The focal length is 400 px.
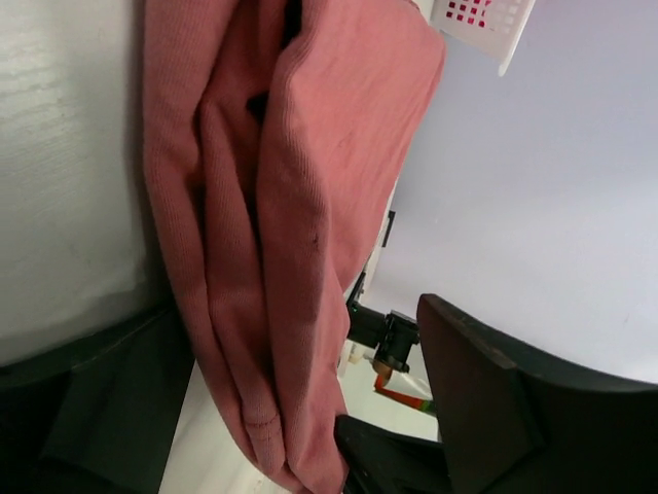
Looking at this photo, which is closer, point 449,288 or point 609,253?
point 609,253

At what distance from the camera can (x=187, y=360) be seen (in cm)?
13.5

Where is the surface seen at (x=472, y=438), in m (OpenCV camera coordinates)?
(0.036, 0.045, 0.097)

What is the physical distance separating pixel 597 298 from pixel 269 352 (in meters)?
0.936

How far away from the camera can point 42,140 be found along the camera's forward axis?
0.070 meters

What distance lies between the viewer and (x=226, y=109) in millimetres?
92

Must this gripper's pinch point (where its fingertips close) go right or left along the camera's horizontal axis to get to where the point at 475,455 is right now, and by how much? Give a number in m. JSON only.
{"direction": "right", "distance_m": 0.042}

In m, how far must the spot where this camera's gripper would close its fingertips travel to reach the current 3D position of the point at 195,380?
0.066

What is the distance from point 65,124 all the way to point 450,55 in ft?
2.426

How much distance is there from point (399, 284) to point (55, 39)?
0.976 m

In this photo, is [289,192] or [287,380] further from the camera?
[287,380]

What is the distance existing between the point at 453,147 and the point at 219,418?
2.289 ft

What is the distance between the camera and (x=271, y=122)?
0.294 ft

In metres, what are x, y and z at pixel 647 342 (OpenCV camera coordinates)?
(0.697, 0.192, 0.859)

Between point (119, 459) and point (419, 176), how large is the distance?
0.806 metres

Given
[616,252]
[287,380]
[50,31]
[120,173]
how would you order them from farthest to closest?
[616,252]
[287,380]
[120,173]
[50,31]

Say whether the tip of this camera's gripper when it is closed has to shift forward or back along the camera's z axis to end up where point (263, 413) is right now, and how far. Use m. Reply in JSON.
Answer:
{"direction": "back", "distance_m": 0.024}

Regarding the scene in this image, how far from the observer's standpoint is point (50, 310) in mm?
84

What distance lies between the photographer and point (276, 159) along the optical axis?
0.094 meters

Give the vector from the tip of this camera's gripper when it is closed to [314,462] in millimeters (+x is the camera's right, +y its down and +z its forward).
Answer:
(1, 64, 6)

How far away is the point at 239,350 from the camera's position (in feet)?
0.389

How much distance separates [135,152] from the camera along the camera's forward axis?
0.302 ft

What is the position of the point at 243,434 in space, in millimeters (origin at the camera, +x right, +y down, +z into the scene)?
(-27, 60, 133)

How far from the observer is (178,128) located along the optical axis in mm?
88

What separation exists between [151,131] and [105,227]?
25mm

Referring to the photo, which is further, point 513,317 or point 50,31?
point 513,317

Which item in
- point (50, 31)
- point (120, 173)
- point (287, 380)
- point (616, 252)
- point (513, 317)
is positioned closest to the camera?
point (50, 31)
